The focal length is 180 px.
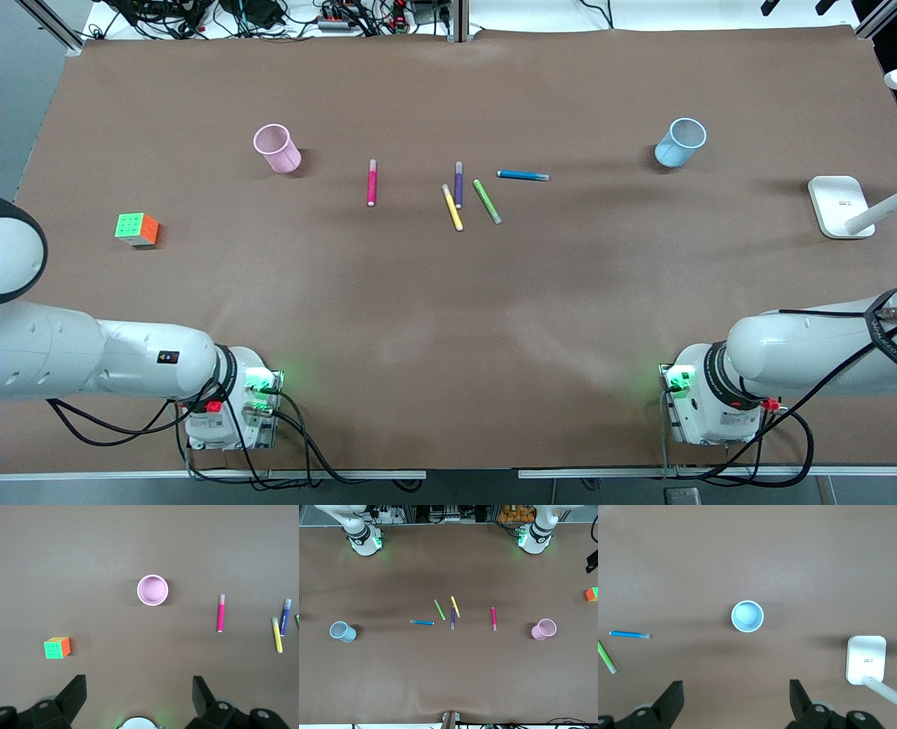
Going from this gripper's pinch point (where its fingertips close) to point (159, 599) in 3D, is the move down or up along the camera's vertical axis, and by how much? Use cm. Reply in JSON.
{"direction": "up", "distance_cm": 12.7}

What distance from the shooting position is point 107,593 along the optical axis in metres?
0.628

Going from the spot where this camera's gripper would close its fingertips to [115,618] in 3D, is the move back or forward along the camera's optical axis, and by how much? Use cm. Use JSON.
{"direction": "forward", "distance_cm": 48.1}

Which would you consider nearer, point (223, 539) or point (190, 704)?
point (223, 539)

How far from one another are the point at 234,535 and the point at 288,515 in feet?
0.563

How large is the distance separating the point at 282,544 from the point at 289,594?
0.550 feet

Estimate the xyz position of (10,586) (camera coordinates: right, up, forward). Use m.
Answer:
(-0.492, 0.115, 0.631)

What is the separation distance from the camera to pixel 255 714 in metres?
0.096

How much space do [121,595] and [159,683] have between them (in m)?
0.356

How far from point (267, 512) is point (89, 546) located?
0.580 meters

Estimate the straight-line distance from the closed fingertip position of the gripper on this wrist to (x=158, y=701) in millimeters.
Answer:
599

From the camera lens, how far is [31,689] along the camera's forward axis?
708 millimetres

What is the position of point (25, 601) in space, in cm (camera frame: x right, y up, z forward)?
(-44.6, 6.3, 64.1)

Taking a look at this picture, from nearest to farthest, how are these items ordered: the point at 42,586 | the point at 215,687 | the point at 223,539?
the point at 223,539
the point at 42,586
the point at 215,687

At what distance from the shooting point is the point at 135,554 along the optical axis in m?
0.602

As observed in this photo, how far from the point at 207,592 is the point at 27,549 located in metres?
0.625

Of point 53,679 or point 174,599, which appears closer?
point 174,599

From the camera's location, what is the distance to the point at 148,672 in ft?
2.236

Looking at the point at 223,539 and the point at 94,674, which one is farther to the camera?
the point at 94,674

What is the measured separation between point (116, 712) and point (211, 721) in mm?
726

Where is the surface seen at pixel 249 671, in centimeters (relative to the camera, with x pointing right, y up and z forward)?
(36.9, -19.5, 67.0)

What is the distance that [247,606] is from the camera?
62.5 centimetres

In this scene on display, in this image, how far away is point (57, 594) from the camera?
633 millimetres

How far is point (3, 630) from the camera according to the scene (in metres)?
0.663

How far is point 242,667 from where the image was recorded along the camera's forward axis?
2.190 feet

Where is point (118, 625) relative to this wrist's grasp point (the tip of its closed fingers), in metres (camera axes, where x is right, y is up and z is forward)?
(-0.104, 0.038, 0.485)

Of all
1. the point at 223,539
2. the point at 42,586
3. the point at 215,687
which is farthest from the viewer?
the point at 215,687
